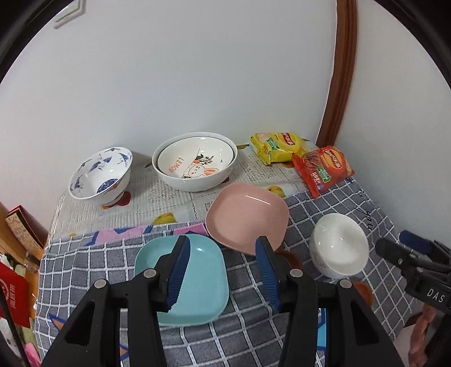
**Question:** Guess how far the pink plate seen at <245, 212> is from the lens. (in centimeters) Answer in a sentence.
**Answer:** I'd say 34.2 centimeters.

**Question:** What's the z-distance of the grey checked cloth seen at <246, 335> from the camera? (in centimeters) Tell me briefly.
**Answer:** About 19.1 centimeters from the camera.

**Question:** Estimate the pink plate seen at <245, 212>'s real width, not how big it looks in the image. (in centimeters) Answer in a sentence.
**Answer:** I'd put it at 14.5 centimeters.

